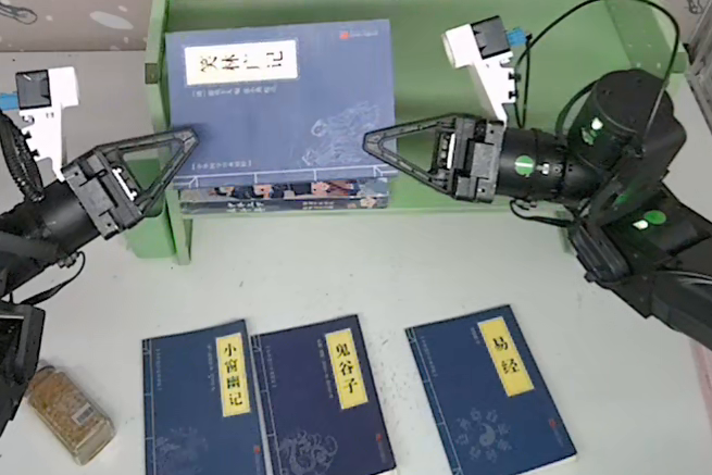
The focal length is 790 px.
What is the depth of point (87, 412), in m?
0.83
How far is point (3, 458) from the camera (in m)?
0.85
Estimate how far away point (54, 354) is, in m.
0.92
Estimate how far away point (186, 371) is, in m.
0.90
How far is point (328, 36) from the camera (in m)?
0.65
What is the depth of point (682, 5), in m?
1.21
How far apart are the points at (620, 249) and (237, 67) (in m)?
0.33
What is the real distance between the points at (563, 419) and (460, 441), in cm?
11.8
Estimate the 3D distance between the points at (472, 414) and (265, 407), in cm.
22.6
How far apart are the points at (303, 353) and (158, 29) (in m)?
0.41
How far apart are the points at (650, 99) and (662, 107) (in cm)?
0.9
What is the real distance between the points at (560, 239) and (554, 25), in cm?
47.2
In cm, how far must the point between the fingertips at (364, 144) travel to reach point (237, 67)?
12.2
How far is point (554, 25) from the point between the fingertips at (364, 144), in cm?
17.7
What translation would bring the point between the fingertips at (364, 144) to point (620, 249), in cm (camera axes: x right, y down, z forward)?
18.2, 7.6, -6.8
